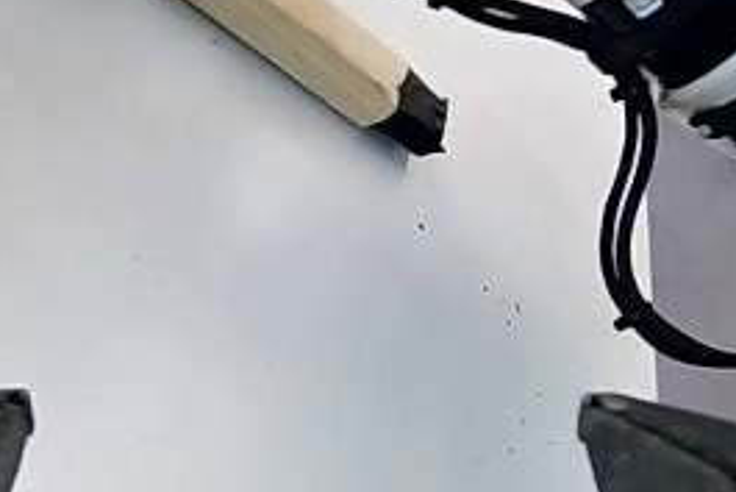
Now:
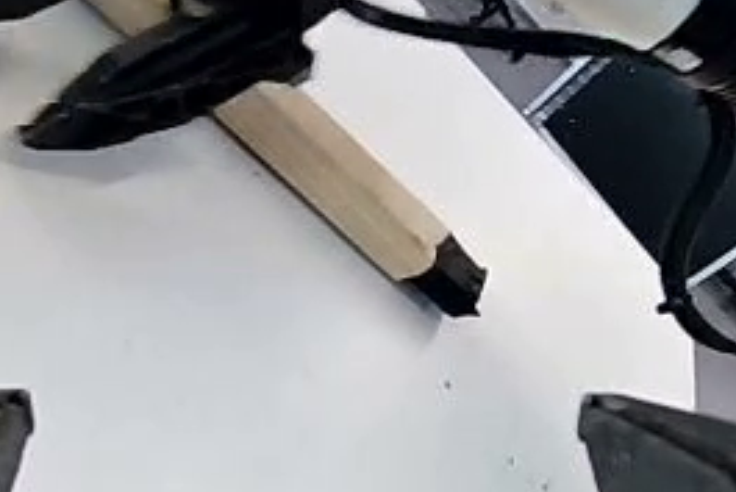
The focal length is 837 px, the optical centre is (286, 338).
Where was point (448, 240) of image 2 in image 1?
[409, 77]
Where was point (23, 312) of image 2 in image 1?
[27, 248]
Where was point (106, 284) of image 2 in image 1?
[94, 202]
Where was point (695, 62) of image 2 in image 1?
moved
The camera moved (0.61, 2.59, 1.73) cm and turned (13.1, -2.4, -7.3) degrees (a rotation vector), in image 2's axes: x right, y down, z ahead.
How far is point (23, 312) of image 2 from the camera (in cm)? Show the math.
In image 1: (27, 248)
Lens distortion: small
Corrected for the turn = (27, 248) rotated by (-13.1, 2.4, 7.3) degrees = (67, 410)
Parallax in y = 410 - 312 = 98 px
Pixels from centre = 410 - 338 = 72 px
Depth = (focal length * move down - pixels from centre * move ahead) / parallax = (837 * 2.59 - 72 * 1.73) / 98 = (2167.83 - 124.56) / 98 = 2043.27 / 98 = 20.8 cm
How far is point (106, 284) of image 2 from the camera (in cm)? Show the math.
In image 1: (94, 202)
Lens distortion: small
Corrected for the turn = (94, 202) rotated by (-13.1, 2.4, 7.3) degrees = (139, 374)
Parallax in y = 374 - 284 = 90 px
Pixels from centre = 374 - 338 = 36 px
Depth = (focal length * move down - pixels from centre * move ahead) / parallax = (837 * 2.59 - 36 * 1.73) / 90 = (2167.83 - 62.28) / 90 = 2105.55 / 90 = 23.4 cm
